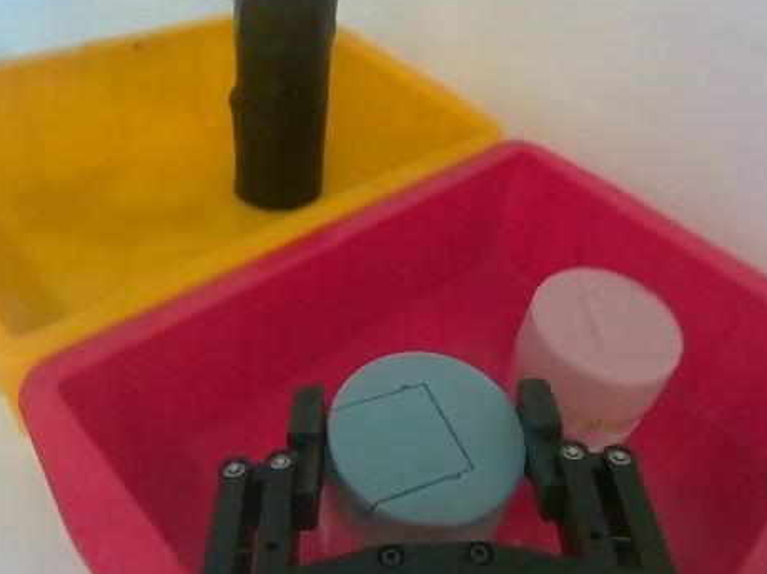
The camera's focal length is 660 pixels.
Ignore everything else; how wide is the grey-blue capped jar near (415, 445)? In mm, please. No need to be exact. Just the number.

47

